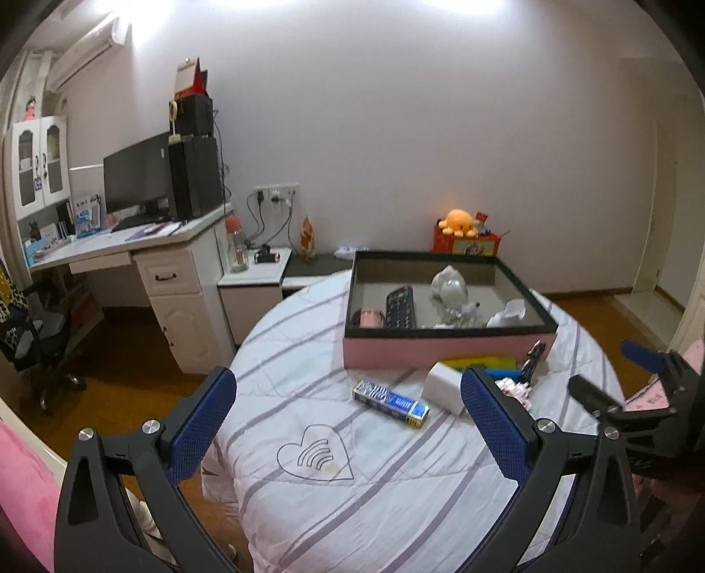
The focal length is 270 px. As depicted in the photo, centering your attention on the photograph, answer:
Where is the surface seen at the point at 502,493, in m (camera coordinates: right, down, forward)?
(0.133, 0.172, 0.151)

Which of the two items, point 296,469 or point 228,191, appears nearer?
point 296,469

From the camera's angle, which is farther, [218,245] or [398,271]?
[218,245]

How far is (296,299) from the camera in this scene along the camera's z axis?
447 millimetres

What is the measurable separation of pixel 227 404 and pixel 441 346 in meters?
0.248

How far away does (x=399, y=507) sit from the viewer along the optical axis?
0.159 meters

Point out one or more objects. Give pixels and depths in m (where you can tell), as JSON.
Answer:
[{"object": "striped white cloth", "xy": [375, 476], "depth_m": 0.186}, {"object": "black remote", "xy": [400, 307], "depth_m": 0.377}, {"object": "white block", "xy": [445, 388], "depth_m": 0.242}, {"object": "pale figurine", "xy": [450, 289], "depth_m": 0.387}, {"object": "dark chair", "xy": [31, 335]}, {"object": "pink box", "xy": [445, 348], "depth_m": 0.287}]

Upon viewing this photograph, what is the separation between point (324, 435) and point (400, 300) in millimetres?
229

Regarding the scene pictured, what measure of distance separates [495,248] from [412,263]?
103.9 cm

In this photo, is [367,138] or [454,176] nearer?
[367,138]

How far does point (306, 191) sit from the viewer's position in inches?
51.53

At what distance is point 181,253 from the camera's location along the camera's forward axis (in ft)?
2.869

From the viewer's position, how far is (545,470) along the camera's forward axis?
4.2 centimetres

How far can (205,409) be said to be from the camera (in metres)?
0.077

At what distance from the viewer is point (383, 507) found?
160mm

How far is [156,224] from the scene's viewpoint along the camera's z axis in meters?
1.015

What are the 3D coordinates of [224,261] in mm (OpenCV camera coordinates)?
(-563, -131, 1178)

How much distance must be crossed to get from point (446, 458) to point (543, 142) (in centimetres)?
182.8
